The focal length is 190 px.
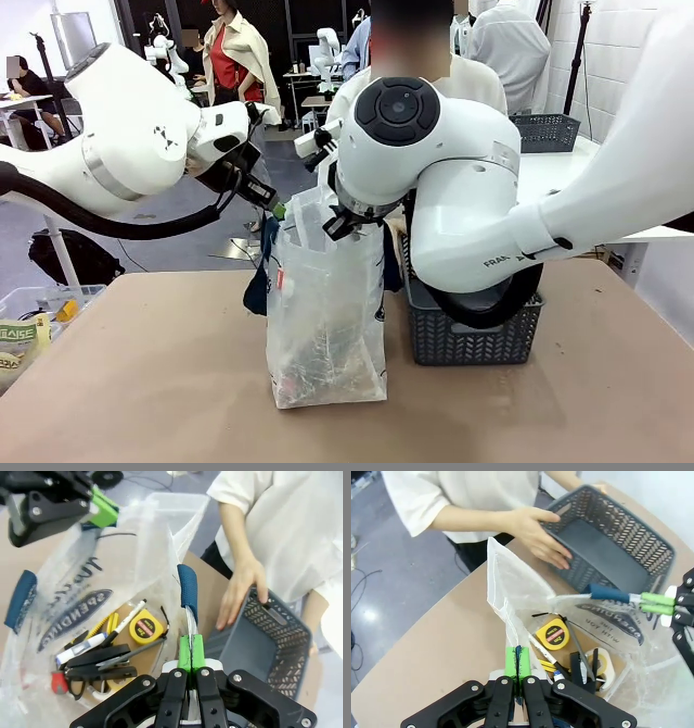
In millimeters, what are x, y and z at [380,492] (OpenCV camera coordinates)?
(-2036, -1641, 2002)

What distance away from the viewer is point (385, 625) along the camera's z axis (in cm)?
133.3

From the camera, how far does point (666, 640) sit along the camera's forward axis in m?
0.407

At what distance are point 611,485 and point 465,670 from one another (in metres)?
0.780

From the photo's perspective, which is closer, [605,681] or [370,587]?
[605,681]

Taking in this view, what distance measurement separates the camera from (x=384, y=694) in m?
0.367

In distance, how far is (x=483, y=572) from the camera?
471mm

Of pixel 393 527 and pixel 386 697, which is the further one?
pixel 393 527

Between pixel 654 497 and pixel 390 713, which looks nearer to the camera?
pixel 390 713

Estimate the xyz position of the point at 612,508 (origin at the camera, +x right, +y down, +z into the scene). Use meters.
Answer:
(0.244, -0.245, 0.420)

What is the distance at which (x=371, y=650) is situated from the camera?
1.256 meters

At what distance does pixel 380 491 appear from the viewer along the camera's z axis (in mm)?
2020

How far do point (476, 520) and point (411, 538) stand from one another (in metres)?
1.645

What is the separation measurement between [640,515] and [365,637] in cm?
199.6

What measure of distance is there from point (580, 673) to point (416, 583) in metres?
1.494

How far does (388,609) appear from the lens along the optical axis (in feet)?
4.517

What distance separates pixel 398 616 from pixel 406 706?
1.224 metres

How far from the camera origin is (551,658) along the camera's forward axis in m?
0.396

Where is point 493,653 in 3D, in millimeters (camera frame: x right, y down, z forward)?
(-53, 107, 406)

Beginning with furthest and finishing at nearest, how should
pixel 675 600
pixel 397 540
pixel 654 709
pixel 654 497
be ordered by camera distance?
1. pixel 397 540
2. pixel 654 497
3. pixel 654 709
4. pixel 675 600

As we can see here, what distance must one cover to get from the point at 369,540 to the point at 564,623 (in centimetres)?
231.8

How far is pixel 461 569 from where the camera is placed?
1486 mm

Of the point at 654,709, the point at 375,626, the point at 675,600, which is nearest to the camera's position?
the point at 675,600
